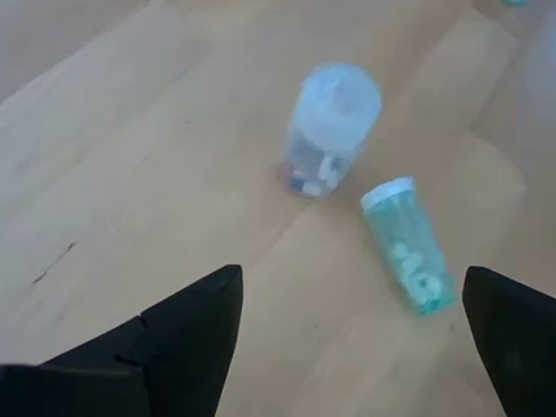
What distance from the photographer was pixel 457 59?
27.0 cm

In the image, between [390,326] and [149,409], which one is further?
[390,326]

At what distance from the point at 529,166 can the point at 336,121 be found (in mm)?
158

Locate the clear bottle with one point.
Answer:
[327, 128]

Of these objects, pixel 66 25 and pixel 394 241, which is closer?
pixel 394 241

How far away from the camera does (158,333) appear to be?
0.235 feet

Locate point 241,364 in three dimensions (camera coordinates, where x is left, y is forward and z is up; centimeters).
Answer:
(1.5, 17.6, -6.6)

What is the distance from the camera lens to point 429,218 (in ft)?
0.716

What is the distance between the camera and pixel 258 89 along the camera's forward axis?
0.233m

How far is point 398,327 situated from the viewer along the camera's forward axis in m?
0.192

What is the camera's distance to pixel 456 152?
0.239 metres

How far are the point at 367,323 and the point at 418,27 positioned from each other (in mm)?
202

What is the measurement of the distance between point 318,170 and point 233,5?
0.129 m

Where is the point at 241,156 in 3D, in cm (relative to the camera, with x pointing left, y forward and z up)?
(1.8, 21.5, 2.6)

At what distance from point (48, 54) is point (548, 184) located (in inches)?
11.37

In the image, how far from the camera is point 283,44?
0.817ft

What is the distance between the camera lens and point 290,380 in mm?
176

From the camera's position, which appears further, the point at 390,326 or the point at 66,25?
the point at 66,25
